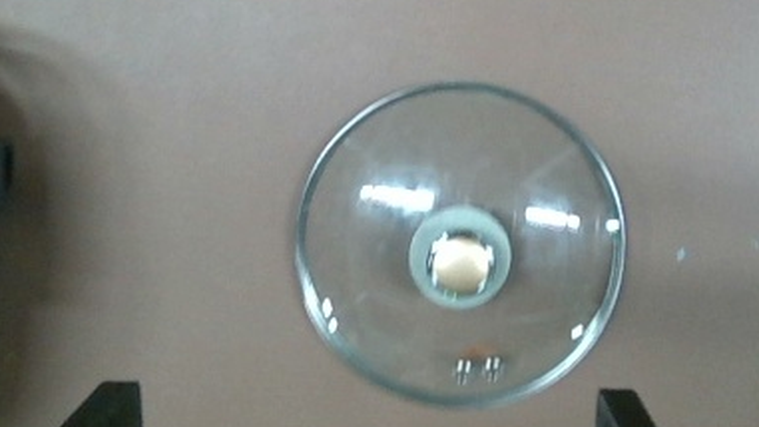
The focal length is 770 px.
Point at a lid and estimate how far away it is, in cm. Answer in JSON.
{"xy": [463, 218], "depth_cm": 53.5}
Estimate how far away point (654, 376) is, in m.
0.572
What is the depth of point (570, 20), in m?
0.560
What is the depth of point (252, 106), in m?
0.571
